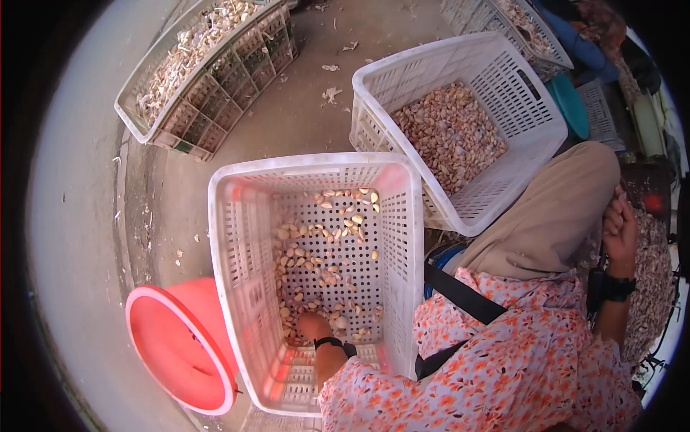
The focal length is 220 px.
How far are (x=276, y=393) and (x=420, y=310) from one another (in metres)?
0.42

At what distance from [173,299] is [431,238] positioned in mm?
713

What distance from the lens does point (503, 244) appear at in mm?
279

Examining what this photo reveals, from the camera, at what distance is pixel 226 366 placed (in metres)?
0.32

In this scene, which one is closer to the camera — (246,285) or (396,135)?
(396,135)

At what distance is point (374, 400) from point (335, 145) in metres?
0.63

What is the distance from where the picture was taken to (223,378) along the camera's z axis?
31.1cm

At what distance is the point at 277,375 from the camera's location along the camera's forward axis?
478 millimetres

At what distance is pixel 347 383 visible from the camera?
0.832ft

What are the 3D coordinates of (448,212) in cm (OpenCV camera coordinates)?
(14.6, -2.5, 34.1)

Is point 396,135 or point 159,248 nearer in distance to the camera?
point 396,135

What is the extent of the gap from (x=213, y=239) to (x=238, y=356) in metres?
0.24

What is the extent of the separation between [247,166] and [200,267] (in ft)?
1.78

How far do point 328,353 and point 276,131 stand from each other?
0.64m

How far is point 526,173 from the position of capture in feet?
1.23

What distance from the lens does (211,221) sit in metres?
0.32

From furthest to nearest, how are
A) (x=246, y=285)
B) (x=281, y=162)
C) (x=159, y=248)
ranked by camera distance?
(x=159, y=248)
(x=246, y=285)
(x=281, y=162)

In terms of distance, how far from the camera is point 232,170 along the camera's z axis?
0.32 m

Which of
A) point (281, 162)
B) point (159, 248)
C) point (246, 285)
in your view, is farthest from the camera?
point (159, 248)

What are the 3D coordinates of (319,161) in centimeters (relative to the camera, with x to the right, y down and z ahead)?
(-6.1, -10.2, 32.6)

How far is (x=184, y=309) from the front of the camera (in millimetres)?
315

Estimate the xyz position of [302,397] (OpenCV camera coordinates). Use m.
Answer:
(-0.139, 0.414, 0.411)
